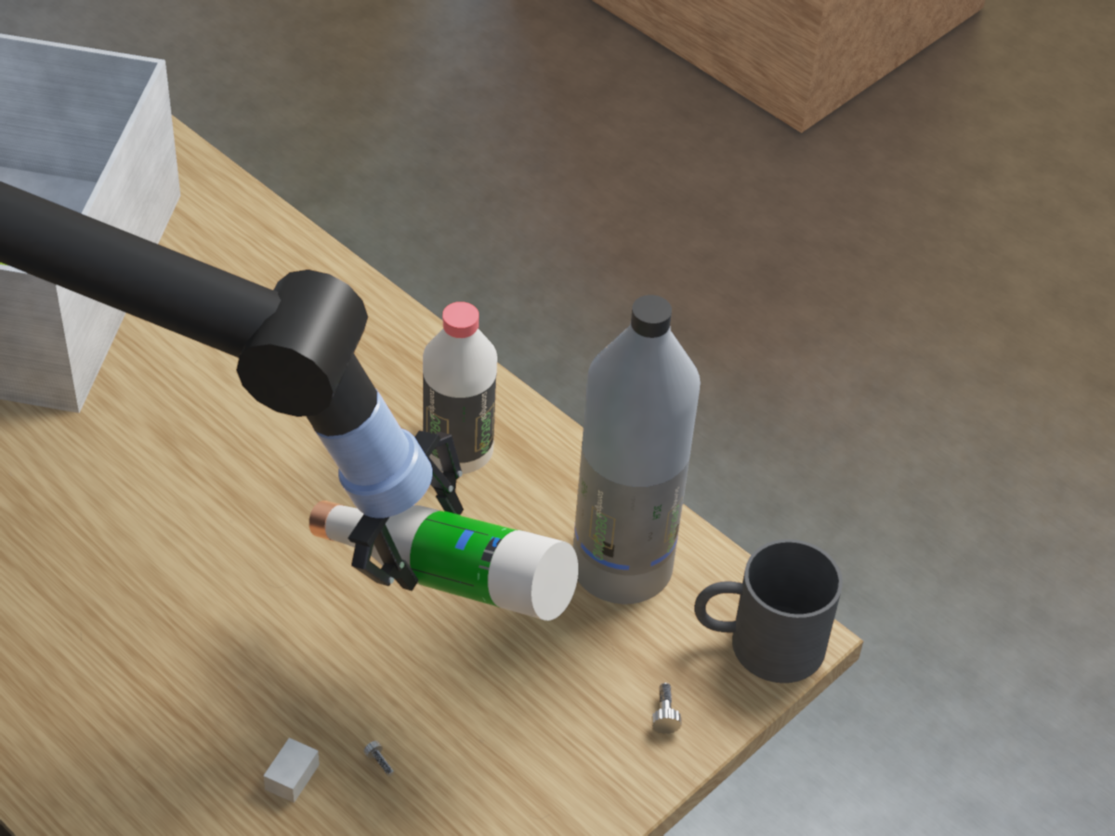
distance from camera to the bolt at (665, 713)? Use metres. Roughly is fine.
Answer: about 1.7 meters
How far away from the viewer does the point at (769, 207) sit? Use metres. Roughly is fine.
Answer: about 3.2 meters
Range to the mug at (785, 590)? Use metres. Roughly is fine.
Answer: about 1.8 meters
